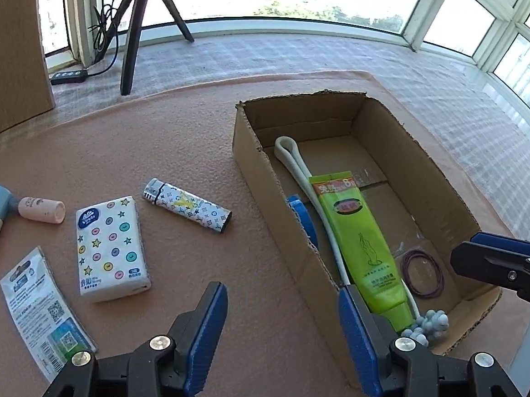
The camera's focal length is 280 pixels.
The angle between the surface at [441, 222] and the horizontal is 81 degrees.
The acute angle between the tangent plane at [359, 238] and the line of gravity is 79 degrees.
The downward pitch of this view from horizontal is 53 degrees.
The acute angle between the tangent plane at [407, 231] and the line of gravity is 87 degrees.
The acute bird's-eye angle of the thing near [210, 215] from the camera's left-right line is 21 degrees.
